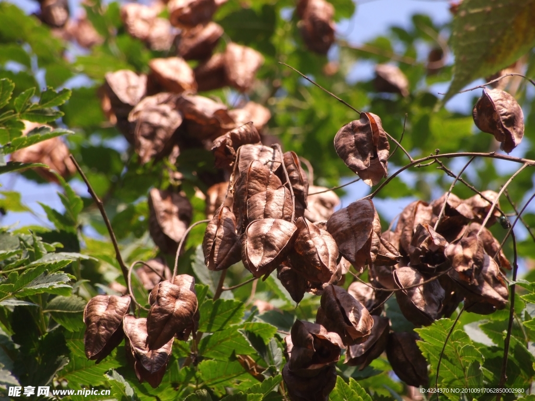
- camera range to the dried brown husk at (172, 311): 18.5 inches
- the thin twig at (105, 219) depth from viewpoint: 20.7 inches
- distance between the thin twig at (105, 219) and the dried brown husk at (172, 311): 3.3 inches
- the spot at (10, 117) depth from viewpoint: 22.8 inches
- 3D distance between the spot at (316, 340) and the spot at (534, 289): 5.0 inches
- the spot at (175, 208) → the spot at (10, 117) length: 5.1 inches
